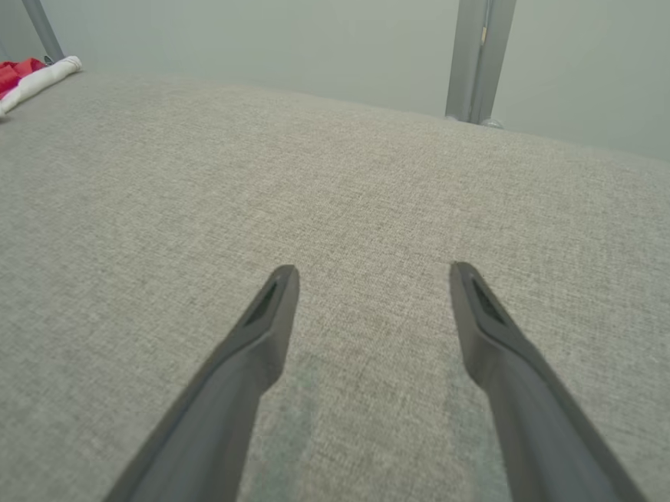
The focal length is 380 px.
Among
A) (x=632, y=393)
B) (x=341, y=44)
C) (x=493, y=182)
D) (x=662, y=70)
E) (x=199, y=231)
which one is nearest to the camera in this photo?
(x=632, y=393)

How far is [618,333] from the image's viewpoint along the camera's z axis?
0.127 metres

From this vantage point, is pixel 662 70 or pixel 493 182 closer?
pixel 493 182

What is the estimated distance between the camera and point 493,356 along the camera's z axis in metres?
0.079

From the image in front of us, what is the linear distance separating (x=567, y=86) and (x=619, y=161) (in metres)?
0.334

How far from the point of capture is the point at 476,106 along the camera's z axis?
1.883 feet

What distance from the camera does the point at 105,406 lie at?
0.123m

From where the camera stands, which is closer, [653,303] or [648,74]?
[653,303]

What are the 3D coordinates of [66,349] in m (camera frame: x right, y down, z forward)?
(-0.095, 0.035, 0.139)

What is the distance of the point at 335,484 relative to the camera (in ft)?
0.332

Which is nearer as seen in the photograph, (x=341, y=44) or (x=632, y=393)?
(x=632, y=393)

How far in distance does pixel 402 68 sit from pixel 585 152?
0.404 meters

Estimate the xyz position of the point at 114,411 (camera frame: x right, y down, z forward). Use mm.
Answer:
(-68, 50, 121)

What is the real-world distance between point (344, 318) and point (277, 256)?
1.76 inches

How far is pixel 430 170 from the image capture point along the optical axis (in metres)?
0.216

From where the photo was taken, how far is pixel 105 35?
0.848 m

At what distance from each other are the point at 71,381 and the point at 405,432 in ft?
0.361

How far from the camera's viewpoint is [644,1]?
402mm

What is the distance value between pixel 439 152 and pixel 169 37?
2.484ft

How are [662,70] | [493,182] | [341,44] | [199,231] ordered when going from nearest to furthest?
[199,231], [493,182], [662,70], [341,44]

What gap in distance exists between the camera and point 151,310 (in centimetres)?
14.9

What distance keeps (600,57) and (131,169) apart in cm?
55.3

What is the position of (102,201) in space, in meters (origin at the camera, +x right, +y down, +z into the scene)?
(-0.122, -0.026, 0.207)
